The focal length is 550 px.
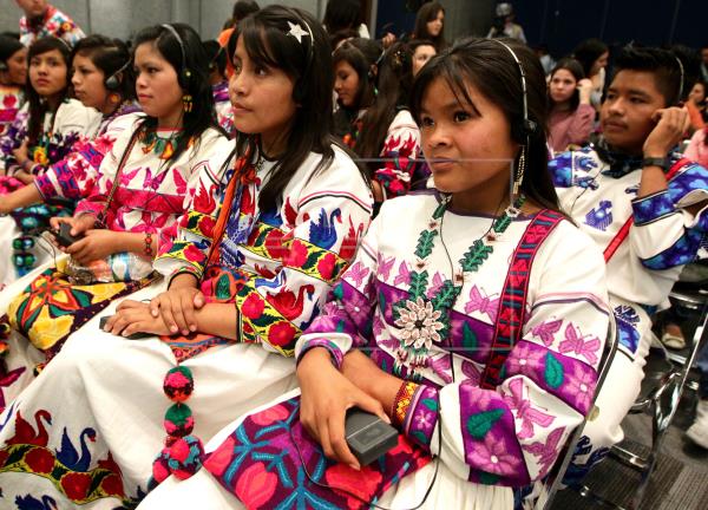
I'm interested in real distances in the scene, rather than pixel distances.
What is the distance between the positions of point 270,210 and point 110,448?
2.18 ft

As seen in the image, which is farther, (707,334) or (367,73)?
(367,73)

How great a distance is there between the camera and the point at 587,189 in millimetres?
1690

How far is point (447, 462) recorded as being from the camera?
0.91m

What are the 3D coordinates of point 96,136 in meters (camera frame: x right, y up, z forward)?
(-1.20, 0.55, 2.55)

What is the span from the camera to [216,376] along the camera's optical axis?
4.02 feet

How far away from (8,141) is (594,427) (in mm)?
3211

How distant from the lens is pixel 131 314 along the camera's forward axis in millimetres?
1295

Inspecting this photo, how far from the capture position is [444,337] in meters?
1.03

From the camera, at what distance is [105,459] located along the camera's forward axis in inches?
49.8

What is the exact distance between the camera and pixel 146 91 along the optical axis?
72.9 inches

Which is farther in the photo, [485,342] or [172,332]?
[172,332]

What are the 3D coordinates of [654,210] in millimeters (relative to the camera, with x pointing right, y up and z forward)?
(791, 117, 1444)

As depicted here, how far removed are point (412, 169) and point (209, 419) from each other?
0.89 meters

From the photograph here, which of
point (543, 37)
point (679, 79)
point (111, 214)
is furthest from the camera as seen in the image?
point (543, 37)

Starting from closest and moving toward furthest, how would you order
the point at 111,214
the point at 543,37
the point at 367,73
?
the point at 111,214
the point at 367,73
the point at 543,37

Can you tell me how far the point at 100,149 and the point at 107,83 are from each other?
0.39m

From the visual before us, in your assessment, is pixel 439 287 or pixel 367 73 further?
pixel 367 73

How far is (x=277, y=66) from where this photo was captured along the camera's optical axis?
1.37m

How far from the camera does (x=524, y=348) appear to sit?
0.92 m

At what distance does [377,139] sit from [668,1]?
5.70 metres

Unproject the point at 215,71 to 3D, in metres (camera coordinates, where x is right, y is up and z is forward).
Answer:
(-0.72, 0.95, 2.85)

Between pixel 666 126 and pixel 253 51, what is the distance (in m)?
1.11
